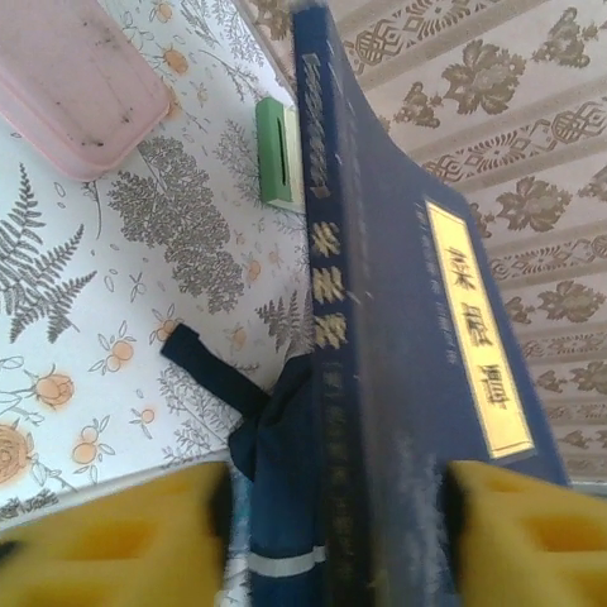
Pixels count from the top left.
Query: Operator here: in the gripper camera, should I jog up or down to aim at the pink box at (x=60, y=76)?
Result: Up
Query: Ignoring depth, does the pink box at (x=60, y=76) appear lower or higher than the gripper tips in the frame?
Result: Higher
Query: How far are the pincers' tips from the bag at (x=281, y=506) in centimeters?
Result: Approx. 24.6 centimetres
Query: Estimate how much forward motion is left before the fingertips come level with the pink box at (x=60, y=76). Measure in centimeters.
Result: Approx. 21.8 centimetres
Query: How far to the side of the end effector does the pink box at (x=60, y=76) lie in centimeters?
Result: 14.7 centimetres to the left
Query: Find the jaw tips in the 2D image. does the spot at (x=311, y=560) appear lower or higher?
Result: Lower
